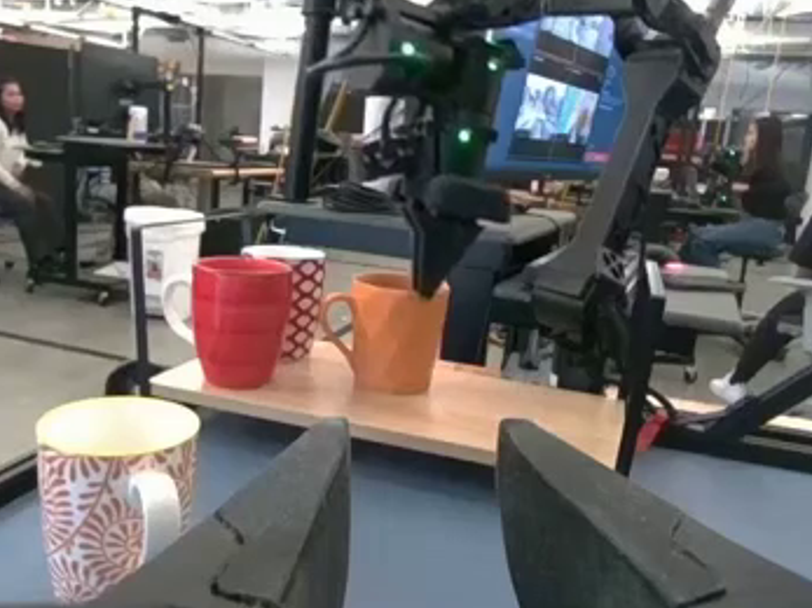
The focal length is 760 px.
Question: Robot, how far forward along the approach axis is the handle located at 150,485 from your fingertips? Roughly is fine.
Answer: 22 centimetres from the fingertips.

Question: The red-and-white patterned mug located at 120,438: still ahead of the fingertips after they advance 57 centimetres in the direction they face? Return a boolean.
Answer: false

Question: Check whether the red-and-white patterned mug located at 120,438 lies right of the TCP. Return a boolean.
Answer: false

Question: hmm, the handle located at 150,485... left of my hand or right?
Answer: The handle located at 150,485? left.

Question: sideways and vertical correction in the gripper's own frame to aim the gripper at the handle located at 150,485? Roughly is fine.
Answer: In the tool frame, pointing the fingers straight at the handle located at 150,485 calls for a shift of 11 centimetres to the left and 15 centimetres down.

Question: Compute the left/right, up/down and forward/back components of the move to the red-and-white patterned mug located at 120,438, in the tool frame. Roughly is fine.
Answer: Shift 13 centimetres to the left, 13 centimetres down and 24 centimetres forward.

